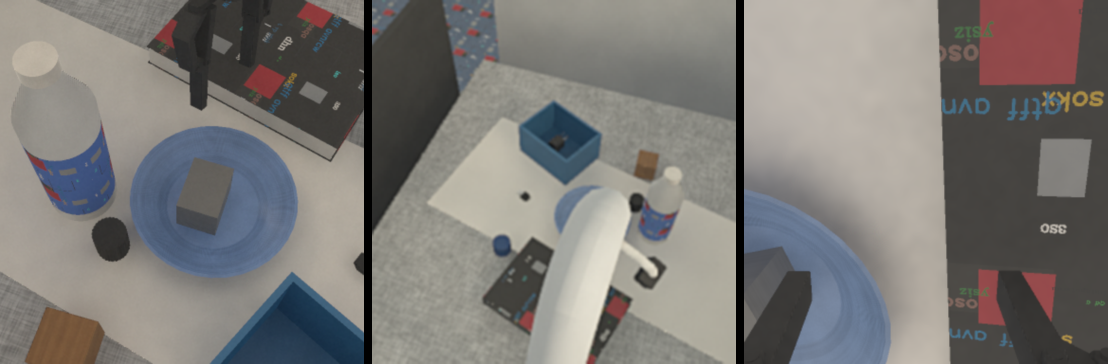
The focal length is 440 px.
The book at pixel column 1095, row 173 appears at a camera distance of 168 mm.
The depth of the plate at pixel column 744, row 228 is 239 mm.
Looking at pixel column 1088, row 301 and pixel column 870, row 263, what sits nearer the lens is pixel column 1088, row 301.
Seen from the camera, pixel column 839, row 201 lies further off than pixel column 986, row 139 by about 56 mm.
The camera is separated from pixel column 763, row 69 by 200 mm.
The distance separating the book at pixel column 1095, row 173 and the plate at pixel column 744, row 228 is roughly 181 mm.
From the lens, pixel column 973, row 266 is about 196 mm away.
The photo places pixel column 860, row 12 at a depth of 182 mm.
